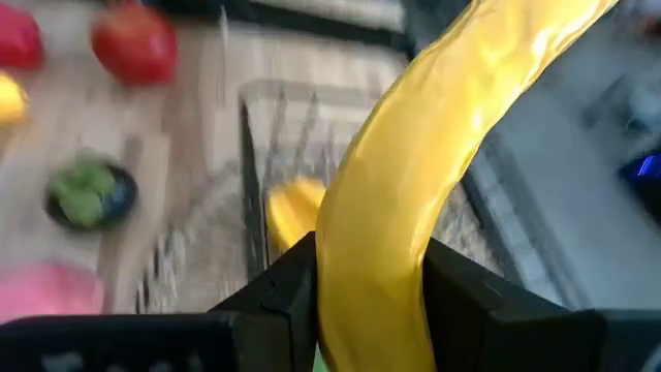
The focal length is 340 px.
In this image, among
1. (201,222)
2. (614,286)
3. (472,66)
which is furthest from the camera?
(614,286)

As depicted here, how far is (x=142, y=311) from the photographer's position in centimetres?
25.6

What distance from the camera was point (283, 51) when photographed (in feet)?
1.63

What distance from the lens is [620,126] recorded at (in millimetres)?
2783

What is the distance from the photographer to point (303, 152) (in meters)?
0.40

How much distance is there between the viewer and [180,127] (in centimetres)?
36.5

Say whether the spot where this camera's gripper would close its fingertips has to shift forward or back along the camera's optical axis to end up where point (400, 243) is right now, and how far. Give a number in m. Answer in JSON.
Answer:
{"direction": "back", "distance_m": 0.031}

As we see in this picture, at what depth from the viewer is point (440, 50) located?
3.29 inches

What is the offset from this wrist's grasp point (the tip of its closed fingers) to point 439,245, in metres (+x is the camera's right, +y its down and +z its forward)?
(0.017, -0.002, -0.018)

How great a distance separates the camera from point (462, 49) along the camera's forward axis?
82mm

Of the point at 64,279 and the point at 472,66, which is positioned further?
the point at 64,279

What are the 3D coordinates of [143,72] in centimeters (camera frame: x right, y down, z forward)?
(-20.3, -11.7, 34.4)

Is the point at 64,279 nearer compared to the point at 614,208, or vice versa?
the point at 64,279

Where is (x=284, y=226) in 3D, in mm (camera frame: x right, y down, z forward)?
(-44, 34, 275)

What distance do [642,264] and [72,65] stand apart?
101.57 inches

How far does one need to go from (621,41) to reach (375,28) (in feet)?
15.82

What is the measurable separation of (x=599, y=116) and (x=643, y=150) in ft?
1.39

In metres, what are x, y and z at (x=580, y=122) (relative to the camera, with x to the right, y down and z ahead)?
(1.907, -0.492, 2.594)

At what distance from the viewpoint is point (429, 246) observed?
0.296 feet

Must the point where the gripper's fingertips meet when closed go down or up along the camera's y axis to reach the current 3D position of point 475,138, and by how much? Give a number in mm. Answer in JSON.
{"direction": "up", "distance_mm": 30}

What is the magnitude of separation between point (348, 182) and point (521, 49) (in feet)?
0.18

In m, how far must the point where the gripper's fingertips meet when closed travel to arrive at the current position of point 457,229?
0.33

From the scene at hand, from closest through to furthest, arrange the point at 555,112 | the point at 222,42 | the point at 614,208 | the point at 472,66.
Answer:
the point at 472,66
the point at 222,42
the point at 614,208
the point at 555,112

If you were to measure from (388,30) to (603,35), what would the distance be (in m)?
4.65

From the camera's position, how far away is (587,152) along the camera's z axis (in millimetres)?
2362

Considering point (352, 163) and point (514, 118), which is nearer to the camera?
point (352, 163)

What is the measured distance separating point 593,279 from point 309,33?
189.0 cm
